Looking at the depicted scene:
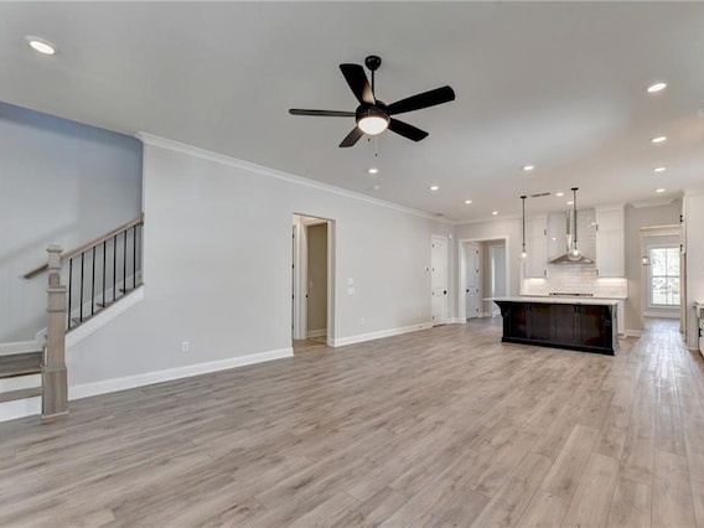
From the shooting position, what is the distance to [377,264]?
7.47m

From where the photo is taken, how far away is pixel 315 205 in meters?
6.23

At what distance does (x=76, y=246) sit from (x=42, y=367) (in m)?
2.01

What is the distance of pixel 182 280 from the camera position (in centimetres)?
450

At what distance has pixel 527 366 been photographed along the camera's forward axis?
200 inches

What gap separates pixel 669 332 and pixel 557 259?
314 centimetres

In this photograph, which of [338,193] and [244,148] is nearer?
[244,148]

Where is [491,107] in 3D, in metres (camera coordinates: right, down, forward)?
(1.40, -1.57, 3.46)

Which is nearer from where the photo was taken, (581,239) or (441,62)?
(441,62)

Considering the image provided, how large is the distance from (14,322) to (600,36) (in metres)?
6.65

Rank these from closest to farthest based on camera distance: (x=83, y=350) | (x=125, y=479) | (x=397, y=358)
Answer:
(x=125, y=479) → (x=83, y=350) → (x=397, y=358)

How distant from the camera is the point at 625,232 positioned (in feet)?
25.6

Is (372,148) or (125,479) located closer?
(125,479)

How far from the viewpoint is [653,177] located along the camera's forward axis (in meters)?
5.81

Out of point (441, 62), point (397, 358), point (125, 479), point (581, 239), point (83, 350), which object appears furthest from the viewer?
point (581, 239)

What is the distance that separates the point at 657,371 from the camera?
15.7 feet

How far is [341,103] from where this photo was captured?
340 centimetres

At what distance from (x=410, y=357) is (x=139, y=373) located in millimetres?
3809

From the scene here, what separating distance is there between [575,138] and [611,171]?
1.95 metres

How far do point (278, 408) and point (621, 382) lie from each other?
4.16 meters

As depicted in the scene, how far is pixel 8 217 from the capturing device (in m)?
4.24

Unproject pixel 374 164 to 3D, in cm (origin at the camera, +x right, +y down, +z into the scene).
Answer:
(34, -149, 516)

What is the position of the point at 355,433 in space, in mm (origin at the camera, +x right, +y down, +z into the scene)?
(27, 1429, 2918)
